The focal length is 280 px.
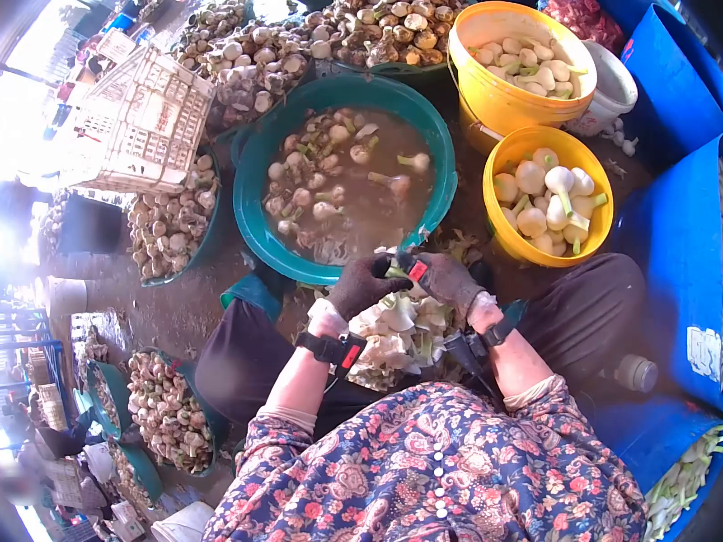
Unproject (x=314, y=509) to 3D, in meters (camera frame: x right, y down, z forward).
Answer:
(-0.035, 0.183, 0.154)

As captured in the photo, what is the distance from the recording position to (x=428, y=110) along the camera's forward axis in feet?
1.792

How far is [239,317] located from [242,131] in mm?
490

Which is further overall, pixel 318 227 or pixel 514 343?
pixel 318 227

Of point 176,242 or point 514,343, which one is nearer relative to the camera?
point 514,343

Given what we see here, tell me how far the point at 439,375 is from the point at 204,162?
0.875 m

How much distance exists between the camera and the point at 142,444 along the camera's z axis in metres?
1.207

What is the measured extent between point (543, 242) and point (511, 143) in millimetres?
196

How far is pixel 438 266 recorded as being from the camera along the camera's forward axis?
386 mm

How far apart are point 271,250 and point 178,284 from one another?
2.023 feet

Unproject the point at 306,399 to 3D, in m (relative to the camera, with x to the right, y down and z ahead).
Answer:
(-0.075, 0.178, 0.352)

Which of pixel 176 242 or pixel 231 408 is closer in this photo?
pixel 231 408

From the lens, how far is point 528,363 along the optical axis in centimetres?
30.6

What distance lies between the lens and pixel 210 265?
91.6 cm

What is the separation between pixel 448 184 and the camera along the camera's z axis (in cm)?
54.9

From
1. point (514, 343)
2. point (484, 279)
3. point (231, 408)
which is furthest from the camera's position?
point (484, 279)

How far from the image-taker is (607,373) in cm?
47.0

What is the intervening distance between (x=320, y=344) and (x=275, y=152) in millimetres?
591

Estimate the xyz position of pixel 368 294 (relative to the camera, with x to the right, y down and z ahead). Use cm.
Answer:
(0.9, 3.3, 39.2)

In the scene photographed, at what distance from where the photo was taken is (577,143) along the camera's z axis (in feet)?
1.273

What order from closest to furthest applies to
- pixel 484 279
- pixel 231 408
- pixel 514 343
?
pixel 514 343, pixel 231 408, pixel 484 279

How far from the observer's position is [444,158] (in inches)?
22.12

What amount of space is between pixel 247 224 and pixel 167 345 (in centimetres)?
77.6
